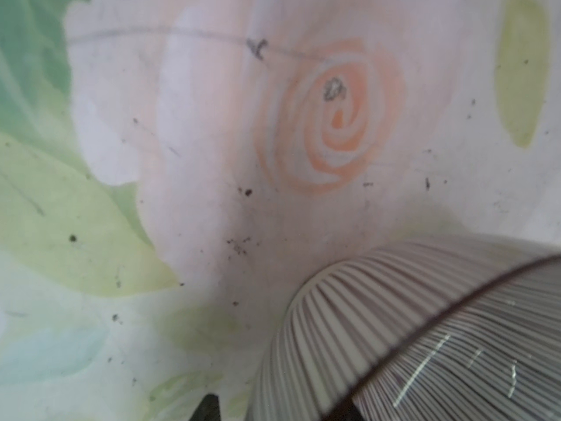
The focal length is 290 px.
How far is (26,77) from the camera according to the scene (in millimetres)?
64

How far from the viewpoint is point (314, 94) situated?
8.8cm

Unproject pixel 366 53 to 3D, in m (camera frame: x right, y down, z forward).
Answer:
(0.025, -0.041, 0.089)

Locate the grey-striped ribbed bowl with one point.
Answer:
(431, 328)

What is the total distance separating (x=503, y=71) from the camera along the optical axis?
0.359 ft

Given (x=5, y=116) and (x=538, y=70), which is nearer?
(x=5, y=116)

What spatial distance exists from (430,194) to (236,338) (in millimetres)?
92

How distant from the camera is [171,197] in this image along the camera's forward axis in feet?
0.271

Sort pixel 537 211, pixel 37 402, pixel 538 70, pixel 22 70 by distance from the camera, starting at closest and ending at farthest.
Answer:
pixel 22 70
pixel 37 402
pixel 538 70
pixel 537 211

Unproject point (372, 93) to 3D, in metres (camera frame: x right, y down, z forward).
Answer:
(0.028, -0.033, 0.094)

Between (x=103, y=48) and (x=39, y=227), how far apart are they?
0.044 metres

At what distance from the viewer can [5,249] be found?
0.072 meters

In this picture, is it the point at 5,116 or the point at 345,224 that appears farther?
the point at 345,224

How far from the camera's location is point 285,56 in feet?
0.268

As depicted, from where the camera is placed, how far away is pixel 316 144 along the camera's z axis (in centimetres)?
9.3

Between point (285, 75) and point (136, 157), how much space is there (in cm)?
4.4

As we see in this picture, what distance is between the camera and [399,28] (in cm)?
9.1

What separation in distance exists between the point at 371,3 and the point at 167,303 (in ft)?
0.331
